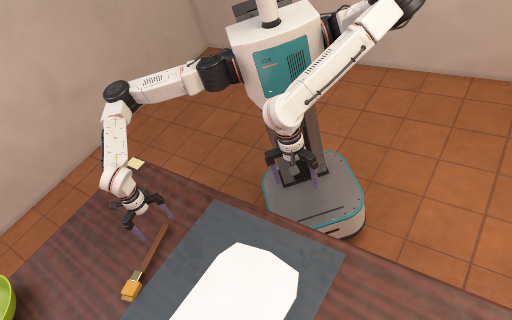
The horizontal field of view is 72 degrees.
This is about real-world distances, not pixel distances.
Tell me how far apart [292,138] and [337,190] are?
1026 millimetres

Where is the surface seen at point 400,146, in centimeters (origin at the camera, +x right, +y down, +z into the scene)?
(93.4, -8.7, 227.2)

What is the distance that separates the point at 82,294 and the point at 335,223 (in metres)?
1.137

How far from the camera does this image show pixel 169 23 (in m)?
3.421

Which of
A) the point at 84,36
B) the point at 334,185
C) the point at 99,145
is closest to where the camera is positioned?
the point at 334,185

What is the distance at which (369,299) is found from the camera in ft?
3.190

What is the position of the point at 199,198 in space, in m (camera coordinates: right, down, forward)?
(-0.223, 0.152, 1.389)

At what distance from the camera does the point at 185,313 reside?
1047 mm

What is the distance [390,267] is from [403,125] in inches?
62.92

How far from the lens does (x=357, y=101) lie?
8.768ft

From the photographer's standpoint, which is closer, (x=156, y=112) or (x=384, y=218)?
(x=384, y=218)

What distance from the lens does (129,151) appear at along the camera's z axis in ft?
9.785

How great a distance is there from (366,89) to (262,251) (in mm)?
1997

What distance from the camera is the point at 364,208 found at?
1.843 m

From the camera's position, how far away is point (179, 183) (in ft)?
4.842

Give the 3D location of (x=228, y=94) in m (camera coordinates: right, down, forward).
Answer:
(-0.249, -0.593, 3.182)

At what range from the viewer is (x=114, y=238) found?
1361mm

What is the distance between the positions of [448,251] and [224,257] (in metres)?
1.221

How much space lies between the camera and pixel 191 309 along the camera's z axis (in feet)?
3.450

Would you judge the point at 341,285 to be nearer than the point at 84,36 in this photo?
Yes

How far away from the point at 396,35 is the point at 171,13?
2.085 metres

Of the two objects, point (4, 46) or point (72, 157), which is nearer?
point (4, 46)

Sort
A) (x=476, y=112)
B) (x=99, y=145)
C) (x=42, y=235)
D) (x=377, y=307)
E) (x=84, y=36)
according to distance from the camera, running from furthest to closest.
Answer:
1. (x=99, y=145)
2. (x=84, y=36)
3. (x=42, y=235)
4. (x=476, y=112)
5. (x=377, y=307)
